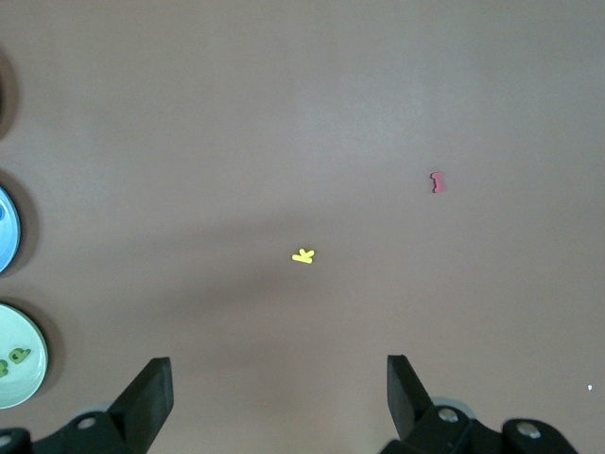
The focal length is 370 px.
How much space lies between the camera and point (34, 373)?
0.631 metres

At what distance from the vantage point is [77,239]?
607mm

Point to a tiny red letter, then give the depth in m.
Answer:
[437, 183], 0.578 m

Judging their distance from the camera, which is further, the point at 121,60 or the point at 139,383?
the point at 121,60

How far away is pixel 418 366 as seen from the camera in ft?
2.097

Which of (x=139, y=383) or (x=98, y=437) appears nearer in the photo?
(x=98, y=437)

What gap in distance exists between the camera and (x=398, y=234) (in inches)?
23.50

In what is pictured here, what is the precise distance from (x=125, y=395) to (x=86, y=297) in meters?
0.603

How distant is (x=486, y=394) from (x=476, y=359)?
0.071 metres

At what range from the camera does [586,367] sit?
63.1cm

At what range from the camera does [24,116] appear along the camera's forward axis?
0.571 meters

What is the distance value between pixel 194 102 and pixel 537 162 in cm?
54.5

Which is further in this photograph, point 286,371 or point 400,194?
point 286,371

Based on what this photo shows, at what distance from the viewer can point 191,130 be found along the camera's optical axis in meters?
0.572

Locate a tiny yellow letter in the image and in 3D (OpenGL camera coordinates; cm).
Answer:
[302,255], at (-0.3, -4.5, -60.4)

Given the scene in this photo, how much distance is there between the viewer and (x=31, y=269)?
61.9cm

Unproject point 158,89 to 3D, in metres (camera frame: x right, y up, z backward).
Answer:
(-0.226, 0.215, -0.561)

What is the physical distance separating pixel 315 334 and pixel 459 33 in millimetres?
526

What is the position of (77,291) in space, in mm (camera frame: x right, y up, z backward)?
(-390, -109, -625)
